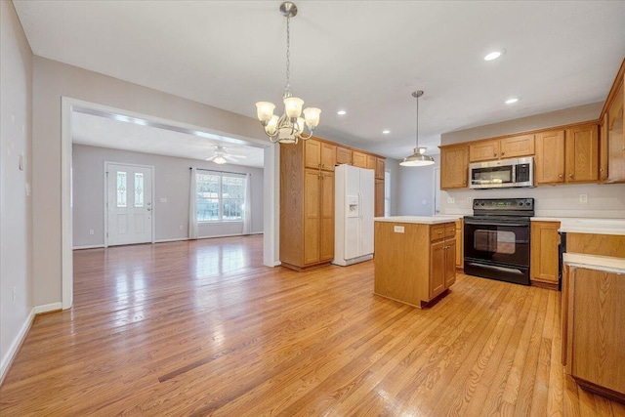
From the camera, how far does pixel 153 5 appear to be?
1932 mm

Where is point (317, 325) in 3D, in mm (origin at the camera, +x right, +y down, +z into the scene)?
(49, 1078, 2352)

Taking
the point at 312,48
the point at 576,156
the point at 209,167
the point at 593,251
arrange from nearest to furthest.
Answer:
the point at 593,251 < the point at 312,48 < the point at 576,156 < the point at 209,167

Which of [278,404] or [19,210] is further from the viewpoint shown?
[19,210]

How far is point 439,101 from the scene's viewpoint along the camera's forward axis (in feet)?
11.8

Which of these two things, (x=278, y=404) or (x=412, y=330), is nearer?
(x=278, y=404)

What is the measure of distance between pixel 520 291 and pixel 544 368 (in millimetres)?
1971

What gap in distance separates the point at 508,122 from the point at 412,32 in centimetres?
320

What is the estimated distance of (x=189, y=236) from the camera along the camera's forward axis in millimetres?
7902

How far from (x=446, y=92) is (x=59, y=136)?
14.8 ft

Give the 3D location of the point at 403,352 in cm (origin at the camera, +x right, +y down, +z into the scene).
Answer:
(69, 109, 194)

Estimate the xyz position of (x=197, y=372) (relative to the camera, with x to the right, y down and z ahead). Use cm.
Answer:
(-76, 108, 169)

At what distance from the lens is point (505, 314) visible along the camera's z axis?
2607 mm

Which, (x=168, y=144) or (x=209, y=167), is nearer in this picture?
(x=168, y=144)

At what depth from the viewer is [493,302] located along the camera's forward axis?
294cm

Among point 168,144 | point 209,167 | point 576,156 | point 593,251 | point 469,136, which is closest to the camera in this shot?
point 593,251

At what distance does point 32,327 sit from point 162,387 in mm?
1746

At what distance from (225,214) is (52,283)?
6.18 meters

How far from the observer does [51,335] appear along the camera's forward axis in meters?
2.15

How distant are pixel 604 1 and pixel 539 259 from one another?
2894 millimetres

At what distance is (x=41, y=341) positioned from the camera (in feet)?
6.76

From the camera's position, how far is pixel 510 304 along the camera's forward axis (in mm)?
2898

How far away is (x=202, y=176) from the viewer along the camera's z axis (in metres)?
8.23
